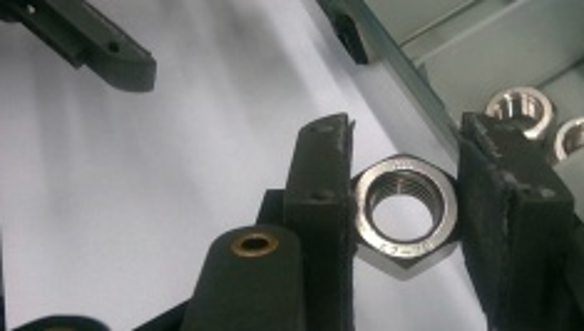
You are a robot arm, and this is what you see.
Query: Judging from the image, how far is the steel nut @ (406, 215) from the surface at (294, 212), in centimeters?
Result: 10 centimeters.
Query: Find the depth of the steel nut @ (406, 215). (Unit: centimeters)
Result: 17 centimeters.
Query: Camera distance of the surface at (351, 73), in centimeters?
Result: 21 centimeters.
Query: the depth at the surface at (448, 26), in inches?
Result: 8 inches.
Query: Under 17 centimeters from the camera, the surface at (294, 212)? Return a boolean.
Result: True
